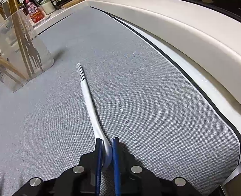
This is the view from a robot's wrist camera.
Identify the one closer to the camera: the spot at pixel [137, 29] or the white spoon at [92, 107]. Going with the white spoon at [92, 107].
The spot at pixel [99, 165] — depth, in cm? Around 8.4 cm.
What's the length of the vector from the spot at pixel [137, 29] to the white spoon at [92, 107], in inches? Looks like 7.4 in.
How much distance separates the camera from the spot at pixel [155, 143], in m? It's about 0.118 m away.
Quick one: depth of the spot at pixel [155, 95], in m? 0.153 m, roughly.
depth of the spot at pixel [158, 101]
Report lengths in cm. Roughly 14.7 cm from the viewpoint.
